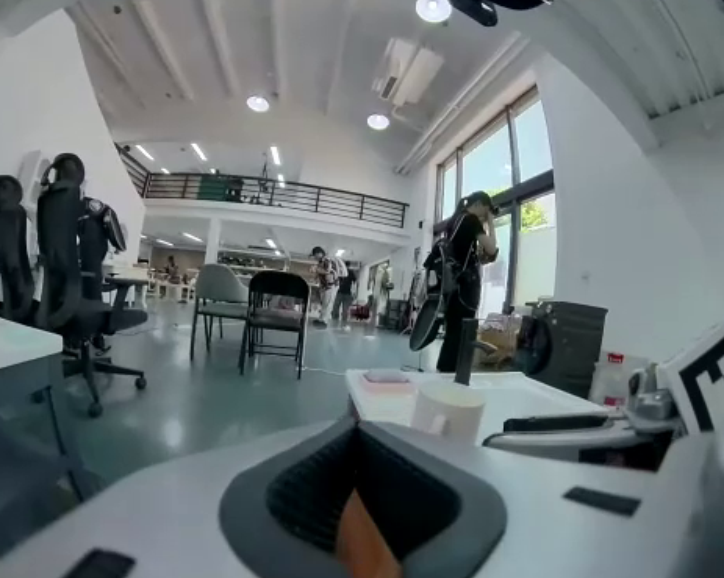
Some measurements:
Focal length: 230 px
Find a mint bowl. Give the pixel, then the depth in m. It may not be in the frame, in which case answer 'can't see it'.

can't see it

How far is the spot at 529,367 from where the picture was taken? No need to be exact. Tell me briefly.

Somewhere near 1.7 metres.

